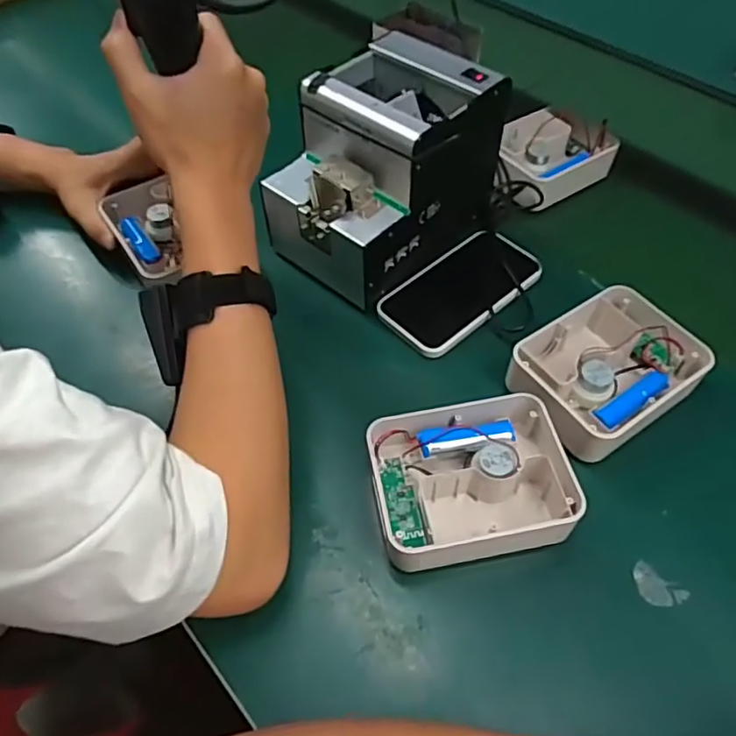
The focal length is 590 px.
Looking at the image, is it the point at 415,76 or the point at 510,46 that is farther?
the point at 510,46

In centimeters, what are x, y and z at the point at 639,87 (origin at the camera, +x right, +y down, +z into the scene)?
(46.2, -47.8, 101.2)

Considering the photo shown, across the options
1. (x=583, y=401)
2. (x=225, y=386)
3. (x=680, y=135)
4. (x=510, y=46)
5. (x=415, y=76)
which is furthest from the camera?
(x=680, y=135)

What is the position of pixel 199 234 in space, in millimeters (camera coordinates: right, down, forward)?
(-109, -87, 386)

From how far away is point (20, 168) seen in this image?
0.596m

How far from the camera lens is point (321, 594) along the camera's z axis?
1.289ft

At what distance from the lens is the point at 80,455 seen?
0.276m

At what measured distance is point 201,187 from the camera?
0.390 metres

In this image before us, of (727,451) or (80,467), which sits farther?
(727,451)

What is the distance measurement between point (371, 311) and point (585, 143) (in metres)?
0.332

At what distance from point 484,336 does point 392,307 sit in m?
0.083

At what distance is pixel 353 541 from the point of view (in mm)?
413

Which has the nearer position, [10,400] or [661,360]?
[10,400]

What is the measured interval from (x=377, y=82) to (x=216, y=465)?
38.3 centimetres

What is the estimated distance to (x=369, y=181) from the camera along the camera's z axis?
0.486 metres

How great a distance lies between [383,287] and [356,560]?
9.24 inches

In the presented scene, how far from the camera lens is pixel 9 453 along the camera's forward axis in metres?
0.255

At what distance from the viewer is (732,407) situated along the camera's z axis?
0.463m

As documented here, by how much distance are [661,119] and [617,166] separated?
44.7cm

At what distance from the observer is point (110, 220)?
0.549 m

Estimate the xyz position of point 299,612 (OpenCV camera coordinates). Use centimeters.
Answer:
(-4.5, 15.9, 38.6)

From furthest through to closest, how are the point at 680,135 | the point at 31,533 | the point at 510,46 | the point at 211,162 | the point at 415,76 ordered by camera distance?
1. the point at 680,135
2. the point at 510,46
3. the point at 415,76
4. the point at 211,162
5. the point at 31,533

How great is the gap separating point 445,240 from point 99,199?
33.1cm
